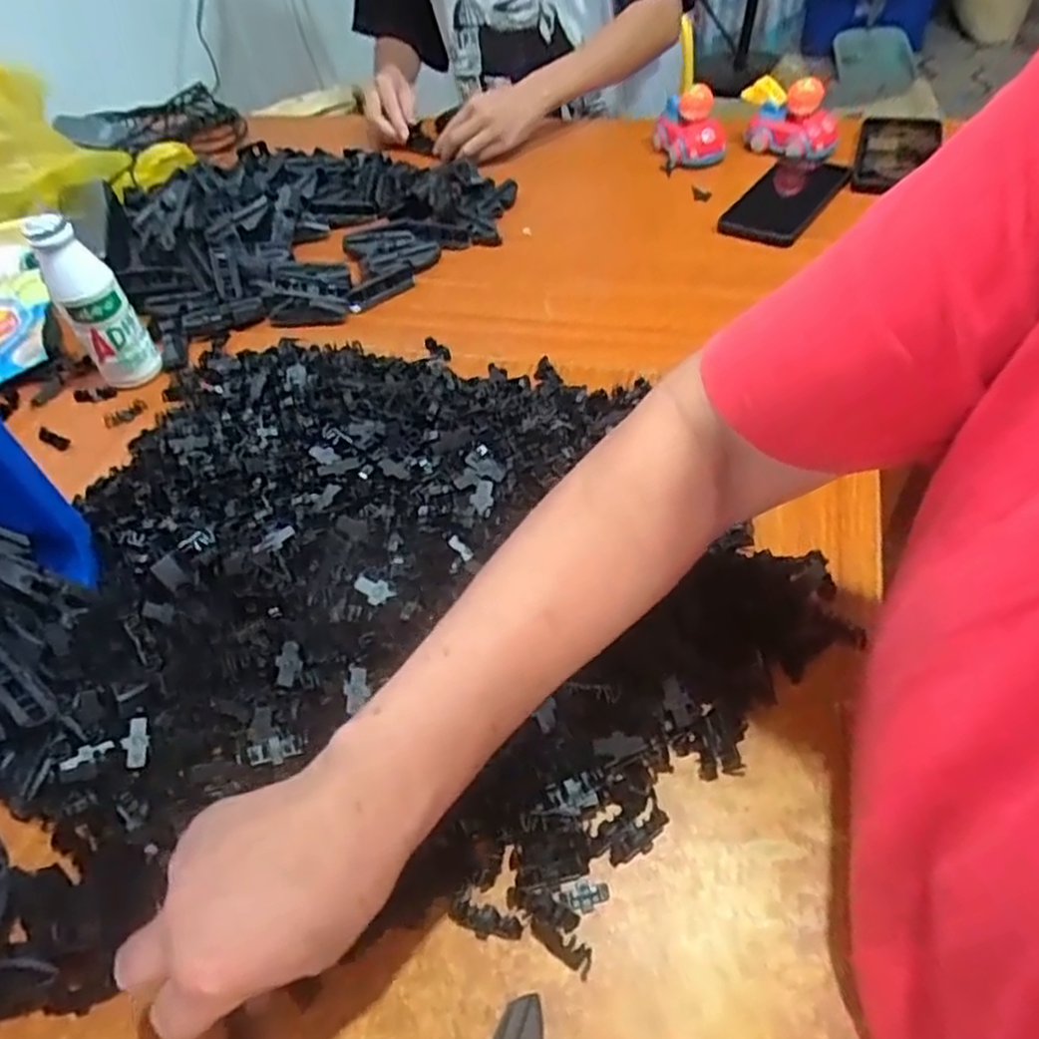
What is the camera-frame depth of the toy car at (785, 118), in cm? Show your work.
Edge pixels: (746, 131), (837, 130)
Actual size across the view: about 10.1 cm
Size in pixels = sqrt((837 - 746)^2 + (131 - 130)^2) = 91 px
Focal length: about 750 px
Distance = focal length * actual size / size in pixels = 750 * 10.1 / 91 = 83.2 cm
